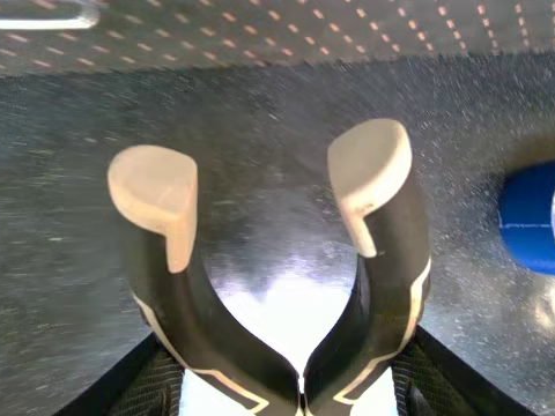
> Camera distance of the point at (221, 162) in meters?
The point at (221, 162) sits about 0.26m away.
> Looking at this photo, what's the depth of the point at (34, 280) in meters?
Its depth is about 0.24m.
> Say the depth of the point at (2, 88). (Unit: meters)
Maybe 0.24m.
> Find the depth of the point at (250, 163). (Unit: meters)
The camera is 0.26m from the point at (250, 163).
